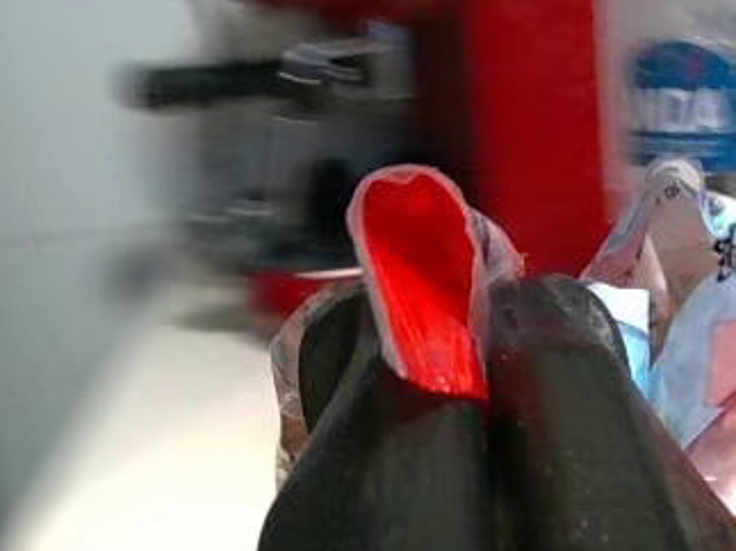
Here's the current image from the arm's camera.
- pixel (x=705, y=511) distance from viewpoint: 6.3 cm
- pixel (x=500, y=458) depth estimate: 6.9 cm
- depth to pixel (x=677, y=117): 31.0 cm
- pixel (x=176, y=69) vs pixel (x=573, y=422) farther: pixel (x=176, y=69)
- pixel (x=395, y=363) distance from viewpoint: 7.1 cm
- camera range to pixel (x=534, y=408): 6.8 cm
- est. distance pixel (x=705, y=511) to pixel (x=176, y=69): 52.4 cm
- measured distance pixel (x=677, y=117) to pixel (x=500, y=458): 26.8 cm
